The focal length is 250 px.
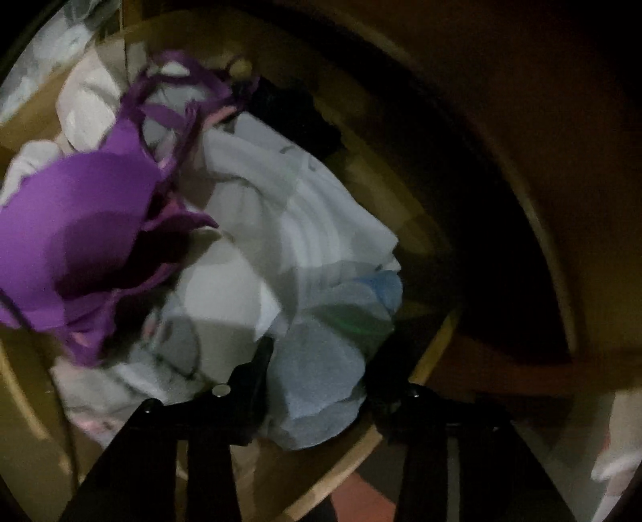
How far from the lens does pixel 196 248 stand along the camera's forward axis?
10.5 cm

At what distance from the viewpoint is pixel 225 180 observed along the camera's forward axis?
11.1 cm

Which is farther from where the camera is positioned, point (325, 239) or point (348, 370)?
point (325, 239)

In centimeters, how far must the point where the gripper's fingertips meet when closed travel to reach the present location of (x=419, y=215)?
14.0

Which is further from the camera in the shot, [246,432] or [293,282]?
[293,282]

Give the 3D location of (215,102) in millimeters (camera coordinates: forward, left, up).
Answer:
(113, 61, 105)

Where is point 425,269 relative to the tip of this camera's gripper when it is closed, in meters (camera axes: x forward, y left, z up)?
(0.063, -0.088, 0.043)

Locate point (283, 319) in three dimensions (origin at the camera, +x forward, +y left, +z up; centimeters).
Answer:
(11.2, 1.5, -1.9)

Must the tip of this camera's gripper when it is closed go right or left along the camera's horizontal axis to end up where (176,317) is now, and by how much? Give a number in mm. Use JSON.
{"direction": "left", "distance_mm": 65}

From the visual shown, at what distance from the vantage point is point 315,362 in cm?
9.0

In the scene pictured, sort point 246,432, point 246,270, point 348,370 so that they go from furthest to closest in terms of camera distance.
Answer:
point 246,270 → point 348,370 → point 246,432

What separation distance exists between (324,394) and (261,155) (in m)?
0.107

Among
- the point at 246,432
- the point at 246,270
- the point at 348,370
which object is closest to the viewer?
the point at 246,432

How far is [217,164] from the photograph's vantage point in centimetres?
10.7

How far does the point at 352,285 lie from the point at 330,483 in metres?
0.095

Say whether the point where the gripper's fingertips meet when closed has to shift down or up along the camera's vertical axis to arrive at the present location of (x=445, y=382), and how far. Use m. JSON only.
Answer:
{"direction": "down", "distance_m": 0.031}

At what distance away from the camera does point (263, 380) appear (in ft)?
0.289

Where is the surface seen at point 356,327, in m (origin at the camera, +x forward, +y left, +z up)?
(0.098, -0.016, -0.020)

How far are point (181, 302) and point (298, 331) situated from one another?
0.055 m

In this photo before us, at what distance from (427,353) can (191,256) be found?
0.126 m

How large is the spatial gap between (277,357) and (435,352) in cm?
8.3

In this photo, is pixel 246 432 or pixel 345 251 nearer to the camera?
pixel 246 432

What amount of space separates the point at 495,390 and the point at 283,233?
0.139 meters

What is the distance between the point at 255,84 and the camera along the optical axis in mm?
136

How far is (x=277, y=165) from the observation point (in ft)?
0.352

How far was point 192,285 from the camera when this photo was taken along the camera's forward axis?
10.2 cm

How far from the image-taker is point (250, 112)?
0.132 meters
